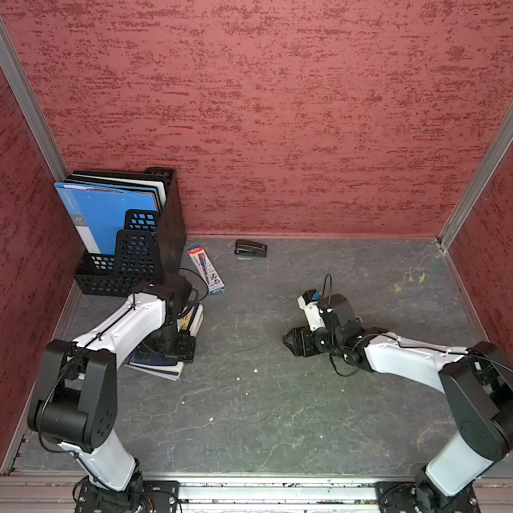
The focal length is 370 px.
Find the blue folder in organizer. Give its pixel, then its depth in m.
(98, 214), 0.940 m
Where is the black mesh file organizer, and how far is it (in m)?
(152, 242), 0.875 m
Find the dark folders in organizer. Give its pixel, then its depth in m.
(106, 179), 0.934 m
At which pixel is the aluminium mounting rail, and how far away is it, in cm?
(239, 503), 76.8 cm
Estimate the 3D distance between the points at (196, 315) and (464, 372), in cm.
62.5
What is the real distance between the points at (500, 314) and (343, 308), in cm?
56.5
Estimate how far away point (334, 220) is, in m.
1.21
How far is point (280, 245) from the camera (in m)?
1.22
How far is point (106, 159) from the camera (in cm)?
104.0
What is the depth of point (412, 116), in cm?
94.0
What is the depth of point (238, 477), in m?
0.81
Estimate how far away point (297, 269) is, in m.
1.15
